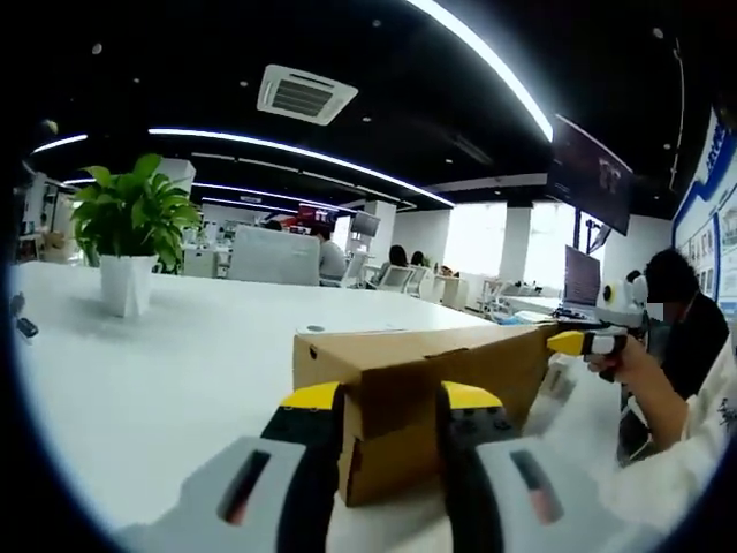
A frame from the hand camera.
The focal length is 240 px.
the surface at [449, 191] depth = 5.20 metres
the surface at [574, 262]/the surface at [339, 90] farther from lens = the surface at [339, 90]
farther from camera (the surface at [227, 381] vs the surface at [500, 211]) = the surface at [500, 211]
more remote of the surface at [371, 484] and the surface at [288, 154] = the surface at [288, 154]
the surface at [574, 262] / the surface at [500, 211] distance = 4.68 metres
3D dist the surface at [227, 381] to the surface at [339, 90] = 2.49 metres
